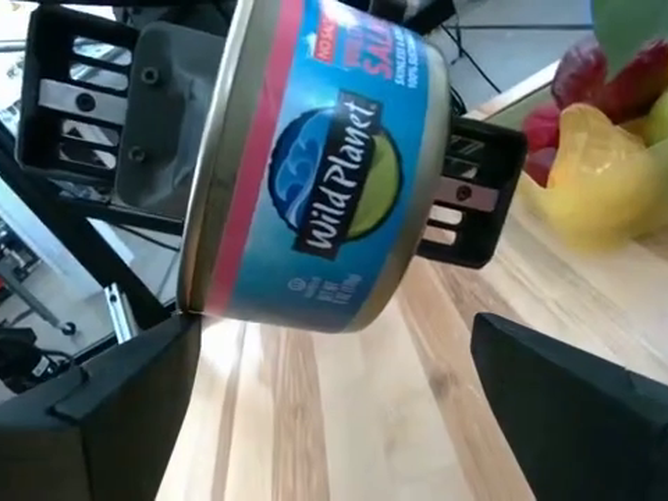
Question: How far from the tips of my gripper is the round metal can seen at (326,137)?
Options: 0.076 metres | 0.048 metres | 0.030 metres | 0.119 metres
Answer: 0.048 metres

